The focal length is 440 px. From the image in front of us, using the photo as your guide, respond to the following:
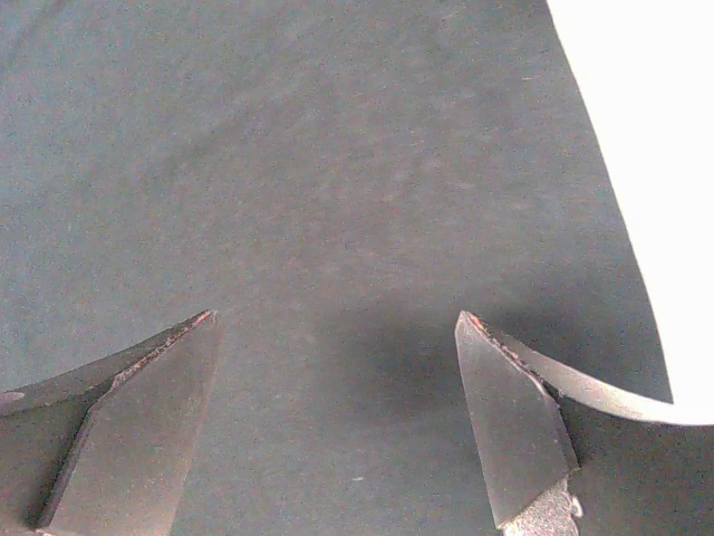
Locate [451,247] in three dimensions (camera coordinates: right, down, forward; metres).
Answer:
(0.045, -0.013, 0.211)

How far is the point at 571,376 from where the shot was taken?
91mm

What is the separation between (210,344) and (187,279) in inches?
5.30

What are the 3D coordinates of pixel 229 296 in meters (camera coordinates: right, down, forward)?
(-0.074, 0.013, 0.254)

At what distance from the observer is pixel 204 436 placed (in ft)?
0.893

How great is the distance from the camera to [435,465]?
0.742ft

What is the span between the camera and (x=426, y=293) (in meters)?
0.217

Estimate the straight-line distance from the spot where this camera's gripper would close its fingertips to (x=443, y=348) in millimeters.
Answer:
87

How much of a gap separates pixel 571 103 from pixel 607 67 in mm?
19

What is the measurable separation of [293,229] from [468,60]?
11.8 centimetres

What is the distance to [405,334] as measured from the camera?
22.3cm

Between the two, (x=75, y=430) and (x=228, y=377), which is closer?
(x=75, y=430)

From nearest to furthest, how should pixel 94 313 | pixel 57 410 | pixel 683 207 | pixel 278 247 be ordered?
pixel 57 410
pixel 683 207
pixel 278 247
pixel 94 313

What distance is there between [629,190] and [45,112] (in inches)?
13.45

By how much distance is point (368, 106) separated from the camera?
0.215 metres

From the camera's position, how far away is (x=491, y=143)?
19.9cm

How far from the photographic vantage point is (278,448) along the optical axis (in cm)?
25.6

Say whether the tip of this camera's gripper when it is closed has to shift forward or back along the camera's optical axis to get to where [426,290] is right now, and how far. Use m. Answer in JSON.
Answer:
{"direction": "forward", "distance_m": 0.068}

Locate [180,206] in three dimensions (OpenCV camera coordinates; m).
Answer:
(-0.105, -0.041, 0.257)

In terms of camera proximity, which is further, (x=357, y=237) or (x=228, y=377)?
(x=228, y=377)

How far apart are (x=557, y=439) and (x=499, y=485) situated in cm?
3.9

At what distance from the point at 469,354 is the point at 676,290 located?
0.112 m

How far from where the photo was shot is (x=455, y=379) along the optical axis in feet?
0.713

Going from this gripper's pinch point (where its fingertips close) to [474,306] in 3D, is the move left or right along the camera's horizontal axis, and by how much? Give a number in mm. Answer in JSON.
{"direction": "right", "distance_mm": 63}

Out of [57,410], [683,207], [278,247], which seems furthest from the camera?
[278,247]

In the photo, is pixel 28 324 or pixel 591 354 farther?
pixel 28 324

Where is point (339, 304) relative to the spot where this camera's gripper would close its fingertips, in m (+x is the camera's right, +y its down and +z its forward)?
(-0.003, -0.001, 0.083)
